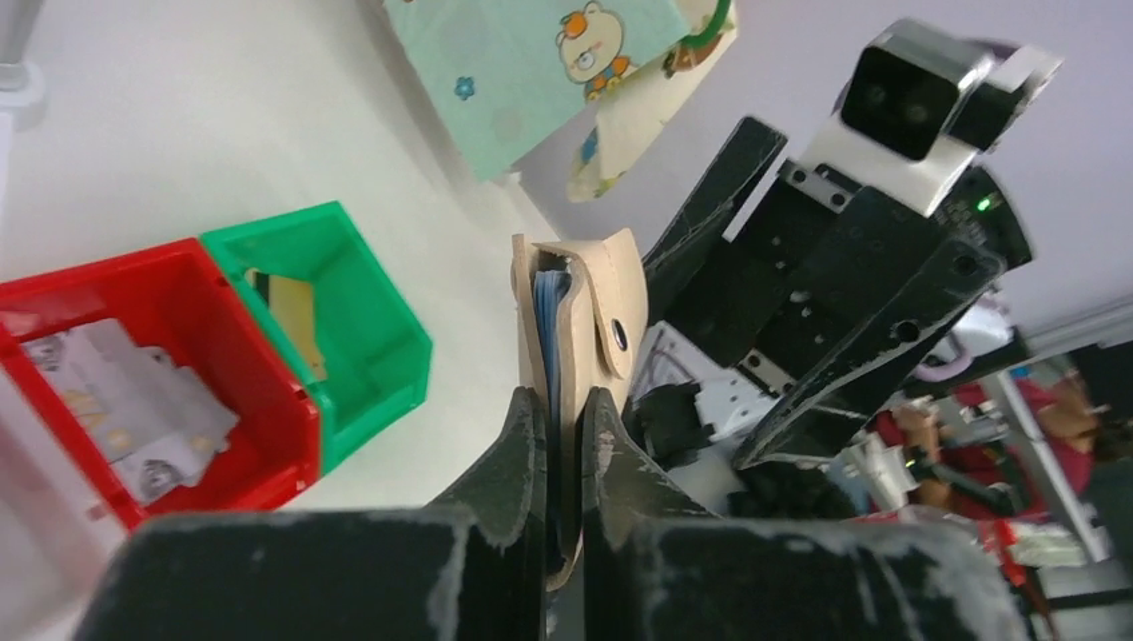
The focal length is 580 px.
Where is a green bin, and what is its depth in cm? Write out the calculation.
Position in the image: (305, 246)
Edge pixels: (277, 216), (387, 426)
Span in the image = sqrt((387 - 277)**2 + (426 - 216)**2) = 237 px
Physical span ~ 18.0 cm
Depth = focal length * physical span / span in the image = 580 * 18.0 / 237 = 44.1 cm
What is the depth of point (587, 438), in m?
0.10
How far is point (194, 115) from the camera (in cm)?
49.4
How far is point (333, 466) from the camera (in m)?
0.42
